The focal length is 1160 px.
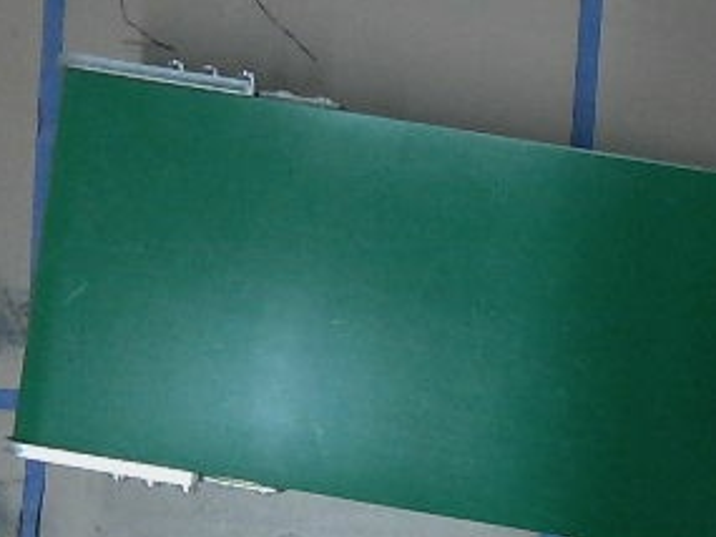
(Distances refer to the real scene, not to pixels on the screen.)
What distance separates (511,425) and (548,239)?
0.074 meters

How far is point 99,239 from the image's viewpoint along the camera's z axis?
1.557 ft

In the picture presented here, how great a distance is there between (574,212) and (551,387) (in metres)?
0.069

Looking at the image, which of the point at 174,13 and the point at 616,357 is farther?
the point at 174,13

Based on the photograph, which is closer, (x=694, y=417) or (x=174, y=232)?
(x=694, y=417)

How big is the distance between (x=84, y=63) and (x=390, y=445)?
0.197 meters

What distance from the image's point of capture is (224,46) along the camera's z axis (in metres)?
0.551

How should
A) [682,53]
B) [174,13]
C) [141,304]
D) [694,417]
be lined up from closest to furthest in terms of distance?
[694,417]
[141,304]
[682,53]
[174,13]

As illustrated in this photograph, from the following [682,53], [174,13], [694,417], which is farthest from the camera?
[174,13]

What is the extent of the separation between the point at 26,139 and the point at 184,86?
124 millimetres

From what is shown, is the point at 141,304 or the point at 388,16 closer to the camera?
the point at 141,304

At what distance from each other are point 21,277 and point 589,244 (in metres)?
0.271

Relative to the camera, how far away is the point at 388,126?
46.2cm

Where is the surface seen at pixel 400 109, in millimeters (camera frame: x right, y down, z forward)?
(20, -71, 536)

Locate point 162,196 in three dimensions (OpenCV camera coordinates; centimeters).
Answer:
(-7.6, -2.7, 47.3)

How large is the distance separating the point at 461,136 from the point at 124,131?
0.433ft

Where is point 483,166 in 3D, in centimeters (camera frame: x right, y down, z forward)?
(4.9, -3.9, 45.6)

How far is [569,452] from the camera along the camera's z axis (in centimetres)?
44.1

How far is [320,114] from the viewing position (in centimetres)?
46.6

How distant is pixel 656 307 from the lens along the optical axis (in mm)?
441

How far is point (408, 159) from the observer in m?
0.460

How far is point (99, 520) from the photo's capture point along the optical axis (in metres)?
0.552

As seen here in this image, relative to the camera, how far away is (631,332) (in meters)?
0.442
